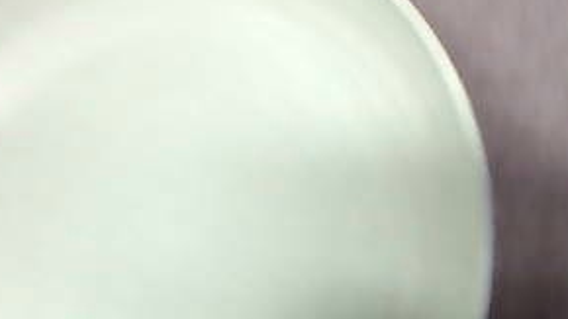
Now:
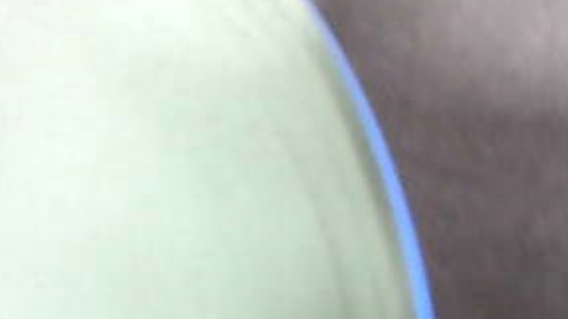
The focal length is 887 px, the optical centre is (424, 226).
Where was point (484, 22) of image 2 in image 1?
[467, 12]
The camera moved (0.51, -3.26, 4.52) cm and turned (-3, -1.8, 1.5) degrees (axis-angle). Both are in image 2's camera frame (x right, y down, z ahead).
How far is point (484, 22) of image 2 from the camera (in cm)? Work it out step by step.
Same point in image 1: (467, 12)
Lens distortion: small
Without the rotation = (467, 12) rotated by (3, 1.8, -1.5) degrees = (489, -40)
Shift in y = -40 − 22 = -62 px
Pixels from centre = -40 − 226 = -266 px
Depth = (focal length × move down − pixels from centre × move ahead) ÷ shift = (887 × (-3.26) − (-266) × 4.52) ÷ (-62) = (-2891.62 − (-1202.32)) ÷ (-62) = -1689.3 ÷ (-62) = 27.2 cm
